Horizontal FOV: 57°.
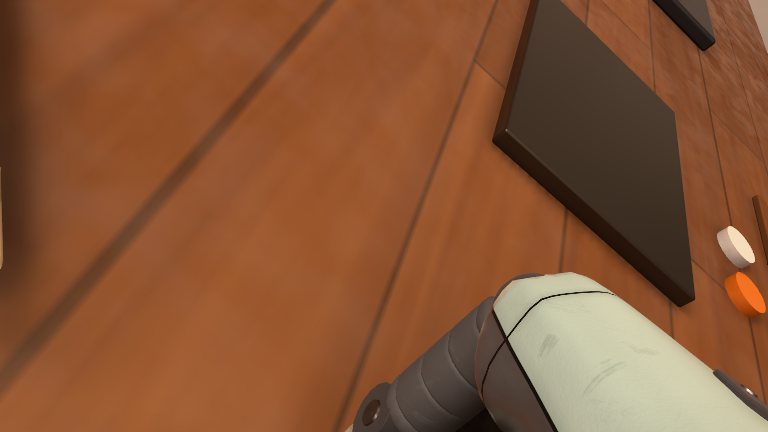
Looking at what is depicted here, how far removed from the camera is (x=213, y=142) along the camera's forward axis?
292mm

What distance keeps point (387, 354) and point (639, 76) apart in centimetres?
52.8

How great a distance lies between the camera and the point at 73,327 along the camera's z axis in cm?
21.4

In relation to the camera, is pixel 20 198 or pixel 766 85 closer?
pixel 20 198

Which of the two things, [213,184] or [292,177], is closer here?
[213,184]

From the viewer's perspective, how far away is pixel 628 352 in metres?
0.106

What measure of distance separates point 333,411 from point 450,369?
121 mm

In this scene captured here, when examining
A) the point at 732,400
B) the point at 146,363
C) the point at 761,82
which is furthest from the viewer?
the point at 761,82

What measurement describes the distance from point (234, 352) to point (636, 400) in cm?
17.5

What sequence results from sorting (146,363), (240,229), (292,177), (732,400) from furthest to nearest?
(292,177)
(240,229)
(146,363)
(732,400)

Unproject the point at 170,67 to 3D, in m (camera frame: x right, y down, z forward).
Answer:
(-0.091, -0.063, 0.300)

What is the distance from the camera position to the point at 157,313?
23.4 cm

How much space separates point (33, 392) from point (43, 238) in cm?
5.1

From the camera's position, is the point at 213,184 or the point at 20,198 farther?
the point at 213,184

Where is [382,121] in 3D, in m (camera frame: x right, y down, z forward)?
(-0.001, -0.051, 0.378)

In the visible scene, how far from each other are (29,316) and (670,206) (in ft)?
1.509

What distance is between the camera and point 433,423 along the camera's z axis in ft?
0.499

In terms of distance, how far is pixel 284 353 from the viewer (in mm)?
258

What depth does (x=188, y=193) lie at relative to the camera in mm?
270

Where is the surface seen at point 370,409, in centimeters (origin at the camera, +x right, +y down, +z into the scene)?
(-0.3, 4.5, 16.4)

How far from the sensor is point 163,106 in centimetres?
28.5

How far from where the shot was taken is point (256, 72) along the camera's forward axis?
33.4 cm

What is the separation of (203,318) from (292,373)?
0.038m
